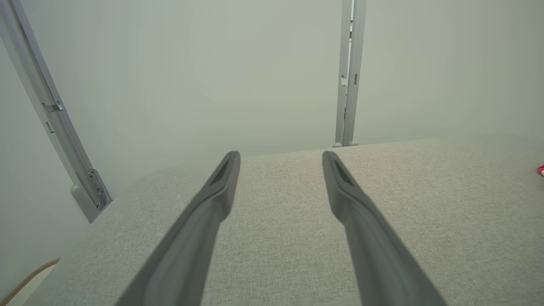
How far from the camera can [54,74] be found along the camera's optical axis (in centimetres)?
64.3

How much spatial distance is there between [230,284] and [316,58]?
0.68 m

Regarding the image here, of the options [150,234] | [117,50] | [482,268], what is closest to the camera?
[482,268]

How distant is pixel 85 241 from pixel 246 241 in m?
0.27

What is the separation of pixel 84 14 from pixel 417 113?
45.94 inches

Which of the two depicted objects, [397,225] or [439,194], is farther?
[439,194]

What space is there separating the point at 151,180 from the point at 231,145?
363mm

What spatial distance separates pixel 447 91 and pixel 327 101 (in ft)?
1.48

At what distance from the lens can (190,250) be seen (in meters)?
0.06

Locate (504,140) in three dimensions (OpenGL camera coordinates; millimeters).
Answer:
(583, 12, -494)

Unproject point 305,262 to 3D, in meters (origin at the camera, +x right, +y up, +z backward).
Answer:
(0.040, -0.140, -0.245)

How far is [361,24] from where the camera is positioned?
2.170ft

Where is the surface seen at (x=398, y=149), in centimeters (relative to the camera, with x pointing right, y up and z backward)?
(29.6, -0.9, -48.7)

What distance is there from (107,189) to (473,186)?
1.15 meters

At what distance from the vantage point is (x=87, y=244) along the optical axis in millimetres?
310

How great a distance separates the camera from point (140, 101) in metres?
0.71

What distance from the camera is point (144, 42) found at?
635 mm

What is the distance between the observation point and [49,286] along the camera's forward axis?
0.25 m

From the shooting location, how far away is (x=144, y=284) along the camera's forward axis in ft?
0.17

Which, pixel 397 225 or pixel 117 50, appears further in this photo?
pixel 117 50

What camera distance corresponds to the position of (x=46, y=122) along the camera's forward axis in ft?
1.90

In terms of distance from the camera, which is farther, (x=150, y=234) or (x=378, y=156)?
(x=378, y=156)

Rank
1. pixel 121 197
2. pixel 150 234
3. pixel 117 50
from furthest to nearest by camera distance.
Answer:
pixel 117 50
pixel 121 197
pixel 150 234
